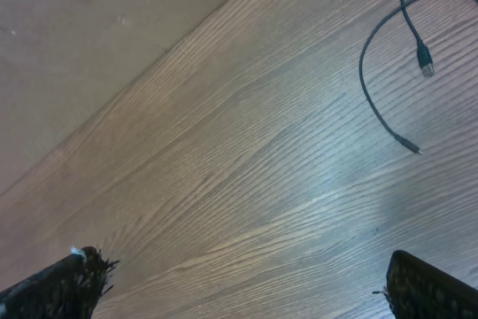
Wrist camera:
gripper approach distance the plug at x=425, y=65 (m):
0.33
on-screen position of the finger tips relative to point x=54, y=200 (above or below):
below
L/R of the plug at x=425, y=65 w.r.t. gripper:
right
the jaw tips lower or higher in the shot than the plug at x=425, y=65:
lower
